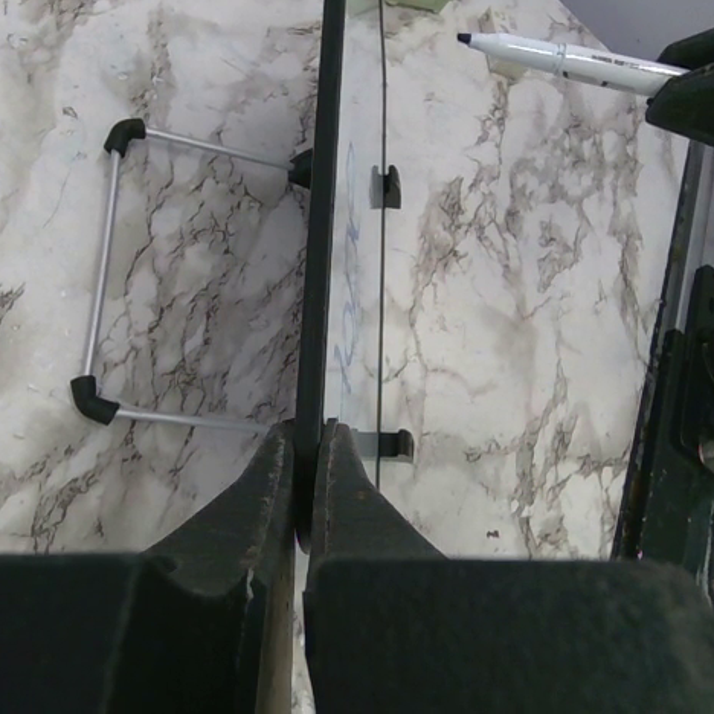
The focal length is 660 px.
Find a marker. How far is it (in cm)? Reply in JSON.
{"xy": [591, 66], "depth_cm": 20.5}
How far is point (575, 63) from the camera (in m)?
0.205
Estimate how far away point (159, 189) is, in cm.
35.0
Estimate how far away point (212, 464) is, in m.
0.317
